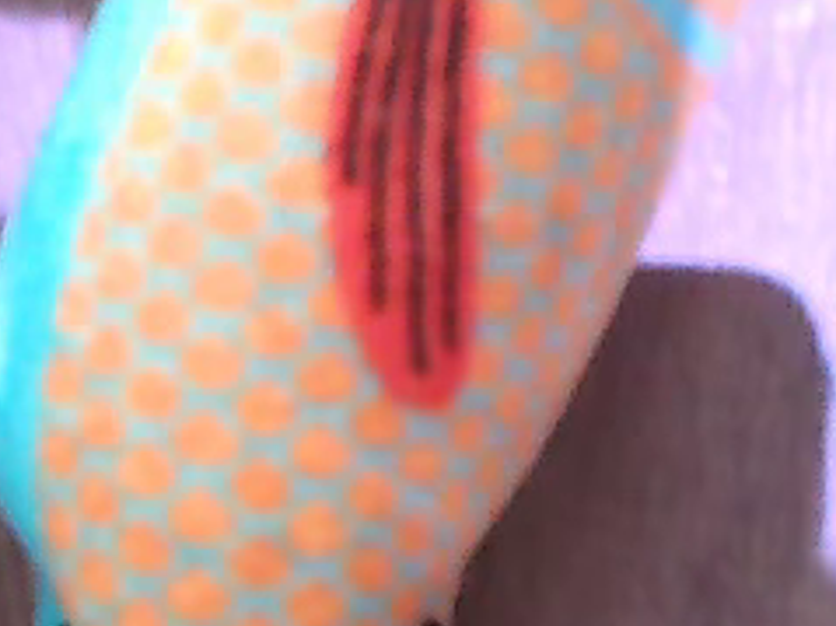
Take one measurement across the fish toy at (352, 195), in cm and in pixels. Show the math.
True size: about 4.4 cm
Opposite edges: (66, 94), (619, 291)
Size in pixels = sqrt((619 - 66)^2 + (291 - 94)^2) = 587 px
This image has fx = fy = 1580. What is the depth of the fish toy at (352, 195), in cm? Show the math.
Distance from the camera = focal length * true size / size in pixels = 1580 * 4.4 / 587 = 11.8 cm
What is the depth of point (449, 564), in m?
0.115
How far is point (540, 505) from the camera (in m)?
0.158
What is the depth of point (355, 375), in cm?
10.7
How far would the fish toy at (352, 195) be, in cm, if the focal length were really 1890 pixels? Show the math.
Distance from the camera = focal length * true size / size in pixels = 1890 * 4.4 / 587 = 14.2 cm
